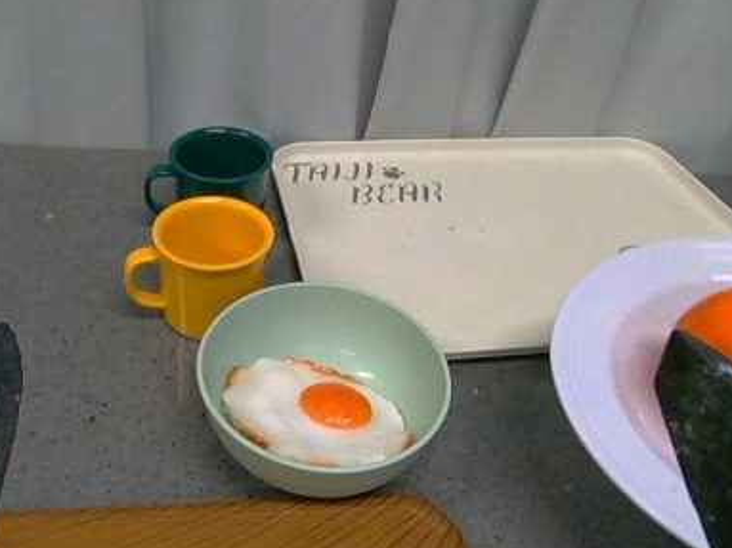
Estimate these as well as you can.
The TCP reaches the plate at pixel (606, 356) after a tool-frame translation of 16.2 cm right, 18.4 cm down and 21.3 cm forward.
